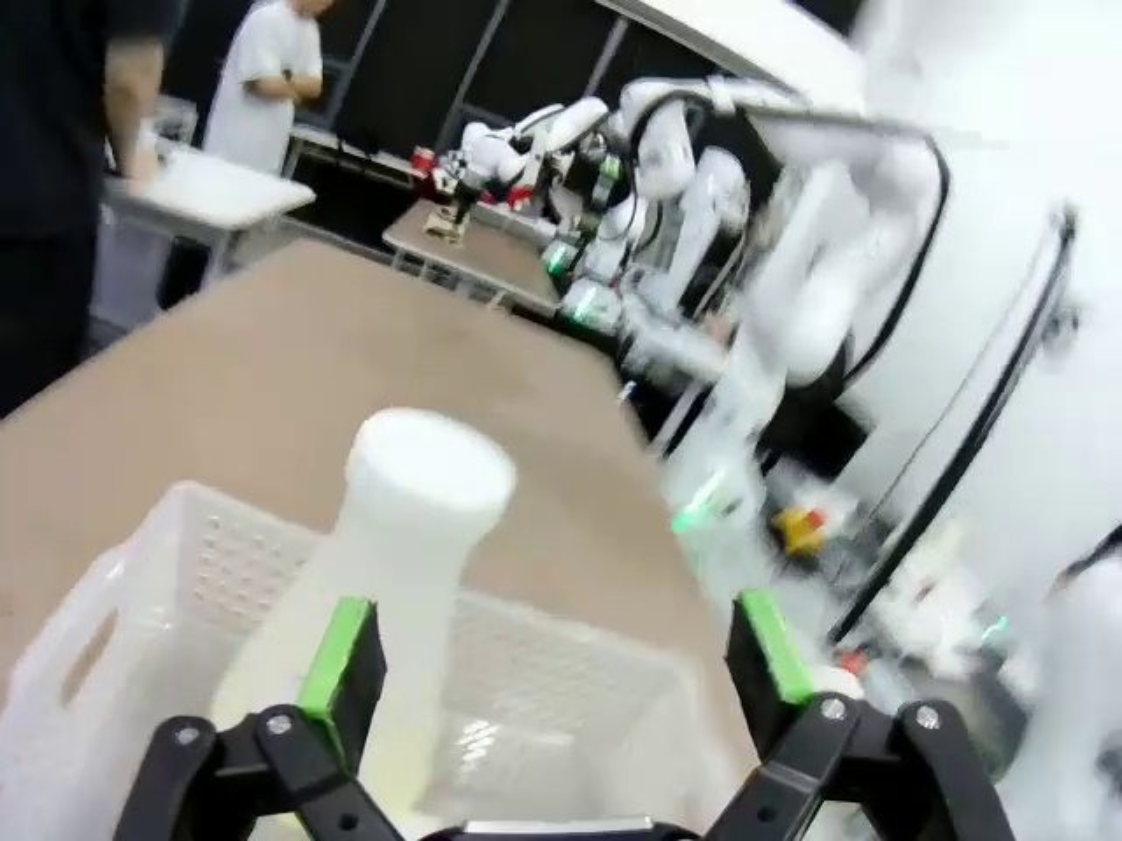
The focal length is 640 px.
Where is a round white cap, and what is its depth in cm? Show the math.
Pixel: (430, 473)
Opposite edges: (355, 446), (505, 505)
Size in the image = sqrt((505 - 355)**2 + (505 - 446)**2) = 161 px
Physical size ~ 4.9 cm
Distance from the camera = focal length * physical size / size in the image = 640 * 4.9 / 161 = 19.5 cm
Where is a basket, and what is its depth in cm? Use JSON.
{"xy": [593, 726], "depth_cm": 33.3}
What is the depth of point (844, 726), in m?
0.090
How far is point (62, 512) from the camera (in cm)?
28.6
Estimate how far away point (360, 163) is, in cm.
402.8
